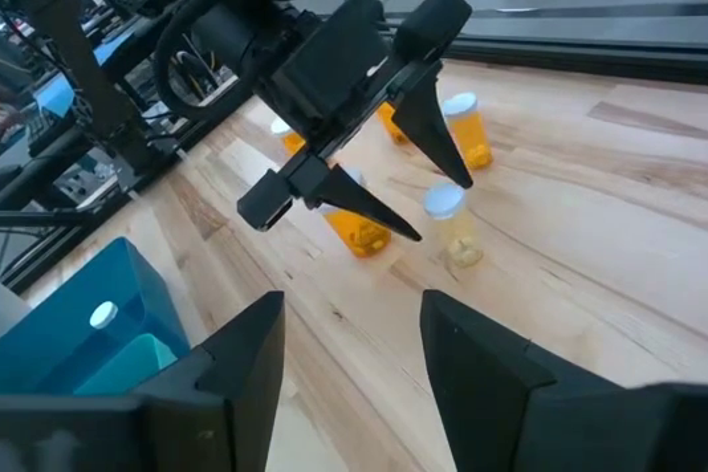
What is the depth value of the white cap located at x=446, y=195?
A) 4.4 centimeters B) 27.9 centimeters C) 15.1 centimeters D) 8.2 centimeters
B) 27.9 centimeters
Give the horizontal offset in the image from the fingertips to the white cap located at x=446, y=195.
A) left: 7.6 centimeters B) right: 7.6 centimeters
B) right: 7.6 centimeters
